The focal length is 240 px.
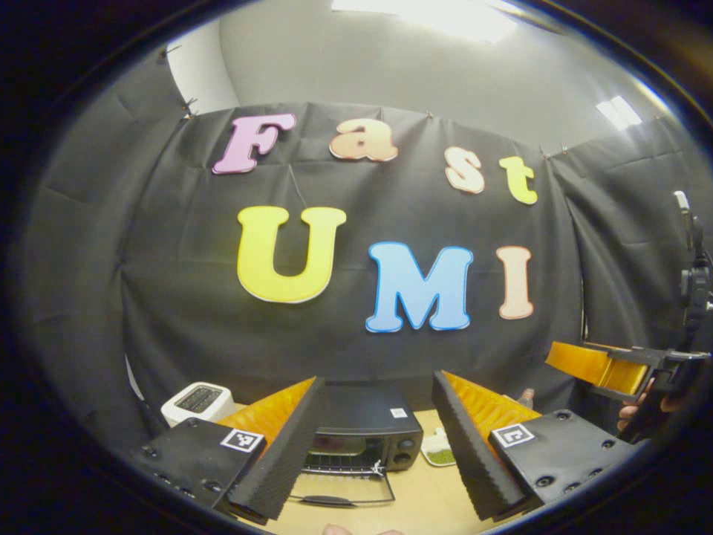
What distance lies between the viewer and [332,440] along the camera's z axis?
33.3cm

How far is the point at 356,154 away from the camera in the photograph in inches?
31.99

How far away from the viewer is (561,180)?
2.597ft

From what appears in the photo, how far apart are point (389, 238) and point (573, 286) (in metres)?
0.926

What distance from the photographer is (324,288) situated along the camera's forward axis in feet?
2.340

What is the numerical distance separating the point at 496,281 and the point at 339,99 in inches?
56.05

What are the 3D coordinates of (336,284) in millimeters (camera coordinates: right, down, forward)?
(-61, 58, 728)

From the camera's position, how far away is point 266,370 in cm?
67.0

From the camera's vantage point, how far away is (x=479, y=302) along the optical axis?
0.758 m

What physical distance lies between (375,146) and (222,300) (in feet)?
2.774

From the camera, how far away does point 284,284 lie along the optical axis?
70.1 centimetres

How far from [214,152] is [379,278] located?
0.898 meters

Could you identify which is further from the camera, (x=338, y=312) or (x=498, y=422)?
(x=338, y=312)

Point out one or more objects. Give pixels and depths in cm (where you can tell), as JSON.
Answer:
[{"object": "oven", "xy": [361, 432], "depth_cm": 34.9}, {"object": "table", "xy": [416, 501]}]

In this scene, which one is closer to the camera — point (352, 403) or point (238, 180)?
point (352, 403)

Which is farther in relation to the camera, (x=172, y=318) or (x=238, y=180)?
(x=238, y=180)

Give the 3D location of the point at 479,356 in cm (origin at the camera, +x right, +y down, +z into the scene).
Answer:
(44.4, 36.9, 72.7)

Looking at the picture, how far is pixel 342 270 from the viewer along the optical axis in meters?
0.737
